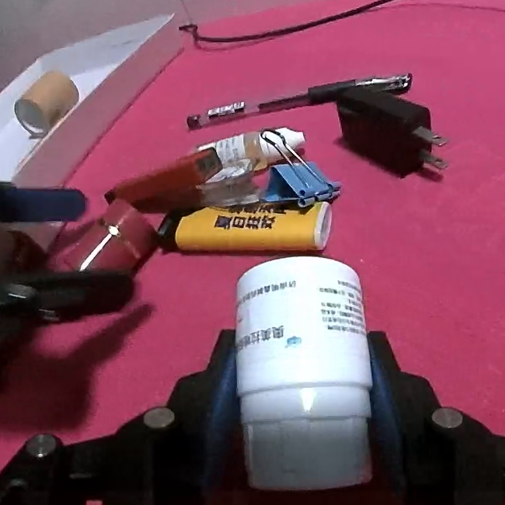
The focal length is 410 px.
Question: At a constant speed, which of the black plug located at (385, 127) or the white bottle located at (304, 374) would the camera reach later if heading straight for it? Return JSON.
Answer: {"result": "the black plug"}

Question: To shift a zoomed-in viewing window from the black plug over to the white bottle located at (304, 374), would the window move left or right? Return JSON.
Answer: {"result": "left"}

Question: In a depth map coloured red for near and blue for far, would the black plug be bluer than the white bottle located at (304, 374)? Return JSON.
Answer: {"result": "yes"}

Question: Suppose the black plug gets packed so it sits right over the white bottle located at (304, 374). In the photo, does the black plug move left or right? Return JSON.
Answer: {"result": "left"}

